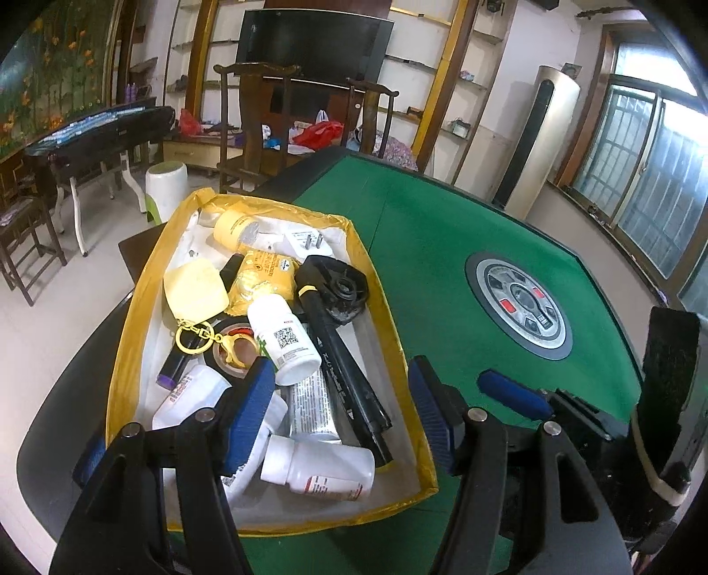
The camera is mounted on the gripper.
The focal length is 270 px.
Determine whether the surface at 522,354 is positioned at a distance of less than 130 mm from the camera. No.
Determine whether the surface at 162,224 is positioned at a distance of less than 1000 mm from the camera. Yes.
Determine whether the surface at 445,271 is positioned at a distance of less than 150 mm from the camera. No.
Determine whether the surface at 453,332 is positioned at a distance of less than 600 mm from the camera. Yes.
